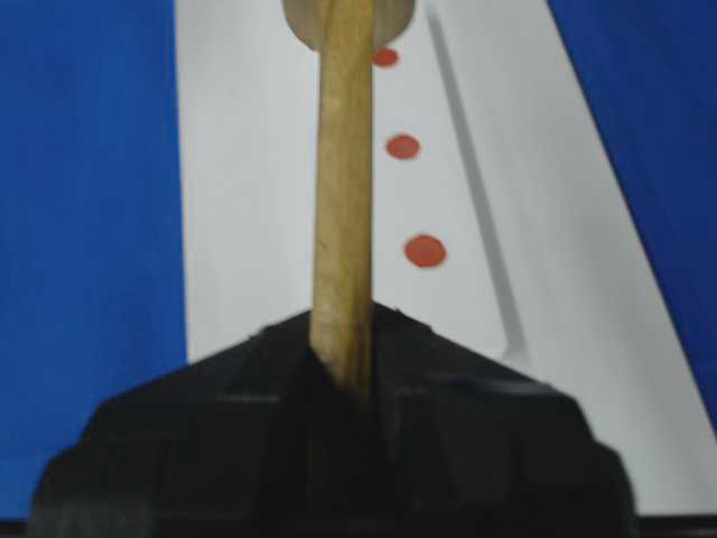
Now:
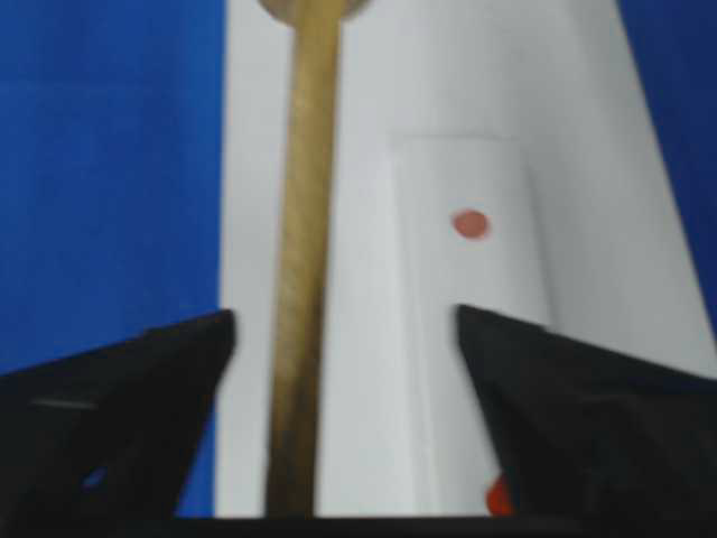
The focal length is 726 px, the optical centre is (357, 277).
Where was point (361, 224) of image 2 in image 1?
[289, 83]
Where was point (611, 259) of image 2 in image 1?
[501, 95]
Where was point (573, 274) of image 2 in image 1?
[469, 108]
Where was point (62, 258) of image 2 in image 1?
[42, 123]
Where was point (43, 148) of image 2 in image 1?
[23, 44]
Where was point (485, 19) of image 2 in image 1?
out of view
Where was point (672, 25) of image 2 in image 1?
out of view
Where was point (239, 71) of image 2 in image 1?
out of view
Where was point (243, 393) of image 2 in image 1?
[196, 215]
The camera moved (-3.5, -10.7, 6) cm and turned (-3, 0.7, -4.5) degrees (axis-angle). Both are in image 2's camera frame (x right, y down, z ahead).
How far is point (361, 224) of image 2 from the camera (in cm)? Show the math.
In image 1: (289, 83)
Lens distortion: small
Corrected for the turn = (289, 83) rotated by (3, -0.7, 4.5) degrees = (296, 36)
Shift in y = 36 - 224 = -188 px
Pixels from centre = 36 - 277 = -241 px
Depth = (focal length × move down - pixels from centre × move ahead) / shift = (726 × (-10.7) - (-241) × 6) / (-188) = (-7768.2 - (-1446)) / (-188) = -6322.2 / (-188) = 33.6 cm
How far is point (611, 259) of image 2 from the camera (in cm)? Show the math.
In image 1: (501, 95)
Lens distortion: small
Corrected for the turn = (501, 95) rotated by (3, -0.7, 4.5) degrees = (509, 66)
Shift in y = 66 - 259 = -193 px
Pixels from centre = 66 - 277 = -211 px
Depth = (focal length × move down - pixels from centre × move ahead) / shift = (726 × (-10.7) - (-211) × 6) / (-193) = (-7768.2 - (-1266)) / (-193) = -6502.2 / (-193) = 33.7 cm
